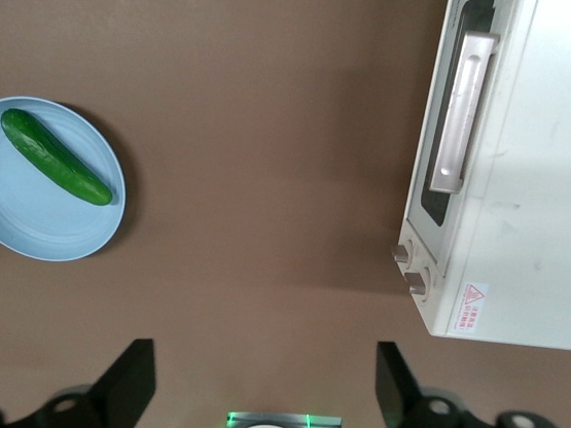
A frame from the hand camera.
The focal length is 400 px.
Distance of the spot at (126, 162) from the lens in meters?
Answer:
0.544 m from the camera.
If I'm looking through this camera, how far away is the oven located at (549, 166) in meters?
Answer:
0.319 m from the camera.
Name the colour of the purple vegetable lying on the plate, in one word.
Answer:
Green
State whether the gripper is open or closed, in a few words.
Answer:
The gripper is open.
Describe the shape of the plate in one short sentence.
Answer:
The plate is round.
